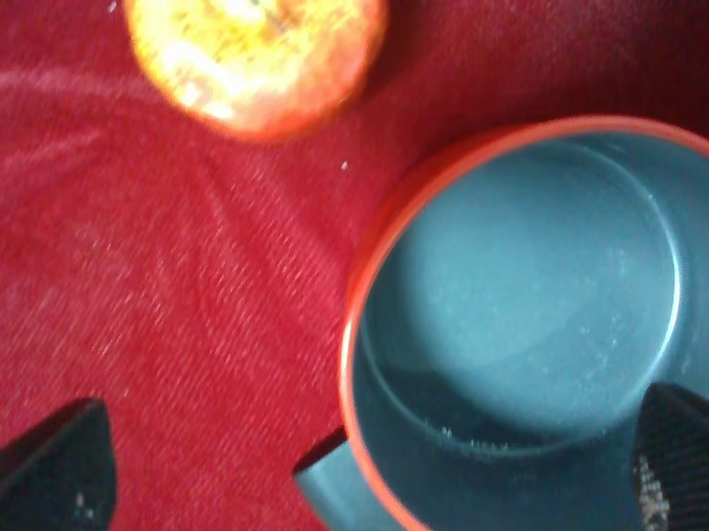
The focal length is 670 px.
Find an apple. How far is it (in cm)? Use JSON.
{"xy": [261, 69], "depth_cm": 17.6}
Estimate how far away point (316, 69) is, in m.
0.177
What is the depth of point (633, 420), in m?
0.277
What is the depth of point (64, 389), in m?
0.271
